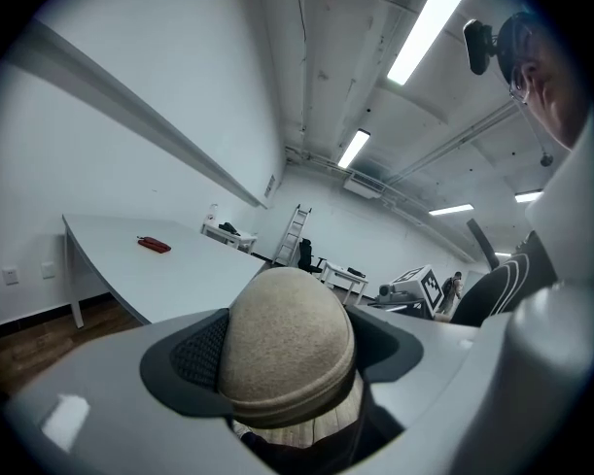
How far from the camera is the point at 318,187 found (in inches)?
159.20

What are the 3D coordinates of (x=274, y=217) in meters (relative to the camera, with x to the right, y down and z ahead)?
(-0.615, -0.567, 3.997)

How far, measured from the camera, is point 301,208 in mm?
4020

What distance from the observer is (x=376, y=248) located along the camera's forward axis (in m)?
4.05

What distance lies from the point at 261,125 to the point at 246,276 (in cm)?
211.0

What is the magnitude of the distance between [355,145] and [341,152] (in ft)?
2.80

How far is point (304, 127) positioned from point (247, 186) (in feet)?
5.23

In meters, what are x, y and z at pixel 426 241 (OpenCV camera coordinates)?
(4.335, 0.110, 4.077)

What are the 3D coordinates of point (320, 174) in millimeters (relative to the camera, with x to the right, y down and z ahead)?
(680, -1826, 4052)

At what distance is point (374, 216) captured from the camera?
4062 mm

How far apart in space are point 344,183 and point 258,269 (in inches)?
146.68

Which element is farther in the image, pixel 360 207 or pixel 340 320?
pixel 360 207

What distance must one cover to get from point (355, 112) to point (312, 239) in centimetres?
300.7

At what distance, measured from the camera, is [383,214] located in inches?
160.20

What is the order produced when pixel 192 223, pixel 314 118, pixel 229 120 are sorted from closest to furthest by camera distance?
pixel 229 120
pixel 192 223
pixel 314 118

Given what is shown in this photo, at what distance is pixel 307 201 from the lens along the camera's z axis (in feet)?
13.21

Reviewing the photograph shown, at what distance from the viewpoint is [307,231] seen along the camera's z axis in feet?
13.14

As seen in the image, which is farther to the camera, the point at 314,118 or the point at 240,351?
the point at 314,118

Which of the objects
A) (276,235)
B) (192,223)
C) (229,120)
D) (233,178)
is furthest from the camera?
(276,235)

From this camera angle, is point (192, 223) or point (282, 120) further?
point (282, 120)

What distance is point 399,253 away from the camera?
4.06 metres

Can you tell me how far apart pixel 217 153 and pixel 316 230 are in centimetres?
313.2

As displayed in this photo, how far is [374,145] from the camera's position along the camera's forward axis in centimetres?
242.1
